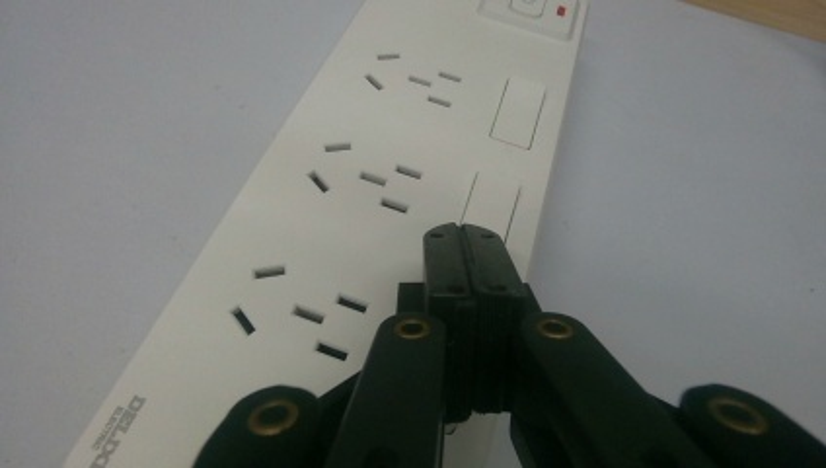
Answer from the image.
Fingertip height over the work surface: 29 mm
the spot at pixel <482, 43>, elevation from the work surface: 25 mm
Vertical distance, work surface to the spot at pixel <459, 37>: 25 mm
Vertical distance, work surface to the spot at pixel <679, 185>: 0 mm
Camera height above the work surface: 130 mm
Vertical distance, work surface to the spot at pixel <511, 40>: 25 mm
